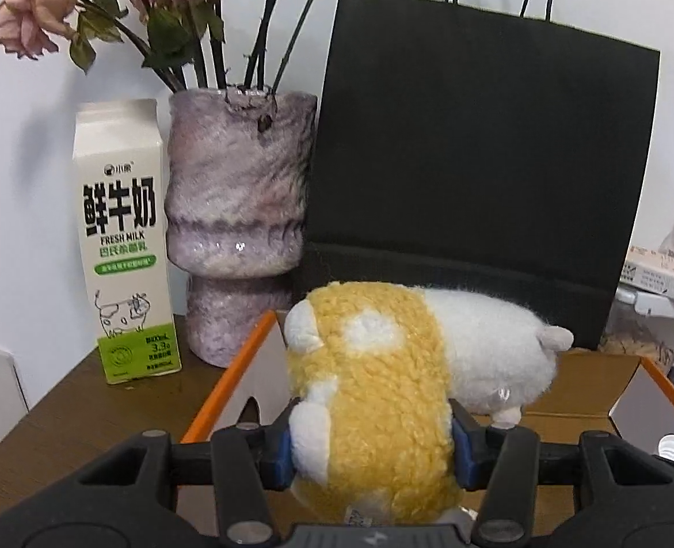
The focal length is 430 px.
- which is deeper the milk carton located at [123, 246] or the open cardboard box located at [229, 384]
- The milk carton.
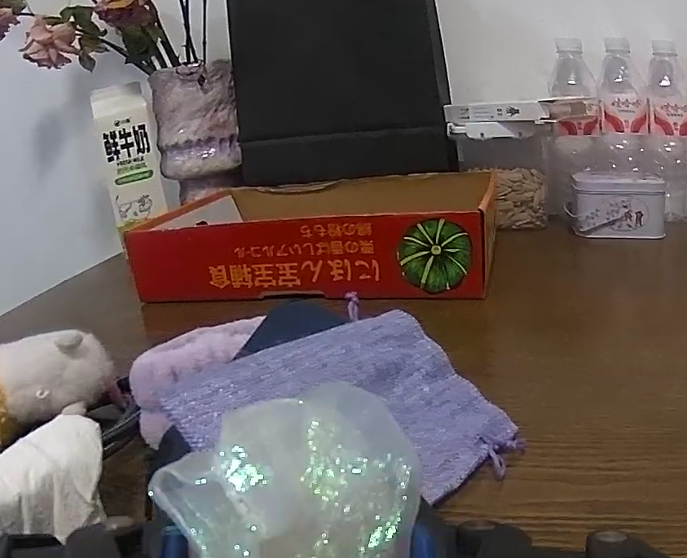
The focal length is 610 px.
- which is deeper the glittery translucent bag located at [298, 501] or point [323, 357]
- Point [323, 357].
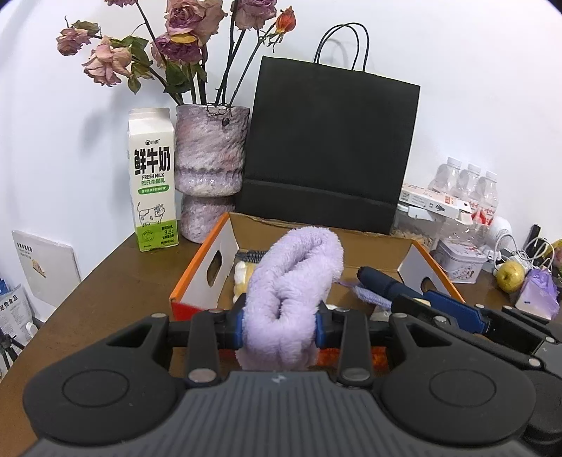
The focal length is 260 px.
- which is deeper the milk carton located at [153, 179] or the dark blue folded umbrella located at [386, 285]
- The milk carton.
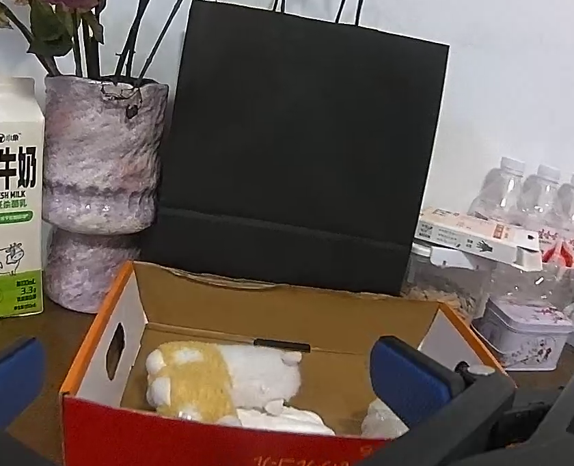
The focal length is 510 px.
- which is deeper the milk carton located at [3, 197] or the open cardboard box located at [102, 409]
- The milk carton.
